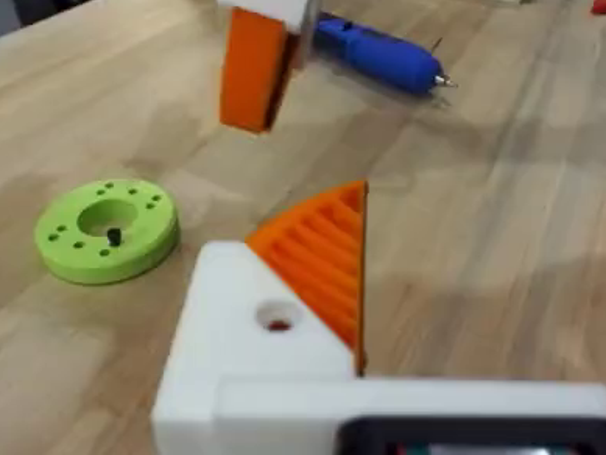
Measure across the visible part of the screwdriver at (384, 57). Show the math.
True size: about 4.7 cm
Edges: (376, 80), (392, 36)
Size in the image = sqrt((392 - 376)^2 + (80 - 36)^2) = 47 px
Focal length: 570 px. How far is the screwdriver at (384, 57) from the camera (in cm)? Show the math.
Depth = focal length * true size / size in the image = 570 * 4.7 / 47 = 57.0 cm
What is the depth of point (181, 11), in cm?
71.2
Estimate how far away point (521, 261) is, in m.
0.405
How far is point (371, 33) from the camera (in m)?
0.594
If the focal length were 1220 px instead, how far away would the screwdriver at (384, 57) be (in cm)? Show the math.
Depth = focal length * true size / size in the image = 1220 * 4.7 / 47 = 122.0 cm
